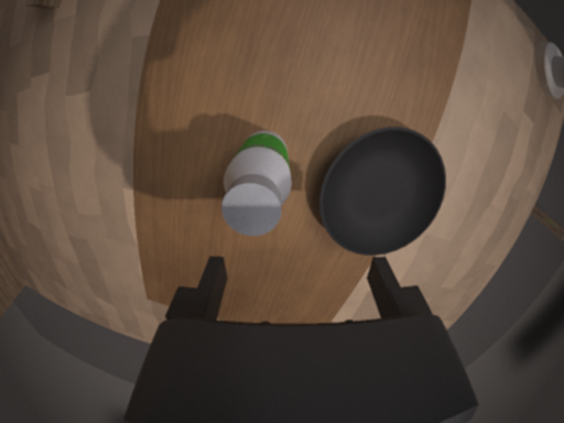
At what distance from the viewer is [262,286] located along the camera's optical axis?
0.990 ft

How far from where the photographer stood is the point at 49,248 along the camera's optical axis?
0.280 metres

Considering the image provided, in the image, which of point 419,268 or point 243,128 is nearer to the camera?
point 243,128

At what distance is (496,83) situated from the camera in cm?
16.3

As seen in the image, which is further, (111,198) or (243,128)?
(111,198)

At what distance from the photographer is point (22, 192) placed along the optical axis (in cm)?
22.2

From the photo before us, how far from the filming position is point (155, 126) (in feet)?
0.645

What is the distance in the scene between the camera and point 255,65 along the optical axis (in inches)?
6.86

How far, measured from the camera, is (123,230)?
25.8cm

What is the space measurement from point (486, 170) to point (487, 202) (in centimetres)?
5.4

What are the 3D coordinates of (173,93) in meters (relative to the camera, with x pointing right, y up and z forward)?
(-0.102, 0.112, 0.182)

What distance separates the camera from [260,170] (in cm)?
12.4

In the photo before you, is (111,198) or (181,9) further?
(111,198)

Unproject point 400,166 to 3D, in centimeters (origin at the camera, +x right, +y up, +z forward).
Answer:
(12.3, 4.6, 21.6)

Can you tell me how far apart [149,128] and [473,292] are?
1.983 feet

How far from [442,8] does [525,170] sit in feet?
0.905

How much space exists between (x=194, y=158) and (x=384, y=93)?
7.71 inches

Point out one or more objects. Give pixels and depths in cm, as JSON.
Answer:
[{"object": "bowl", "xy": [382, 191], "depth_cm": 23.0}, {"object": "bottle", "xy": [253, 190], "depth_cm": 10.9}]
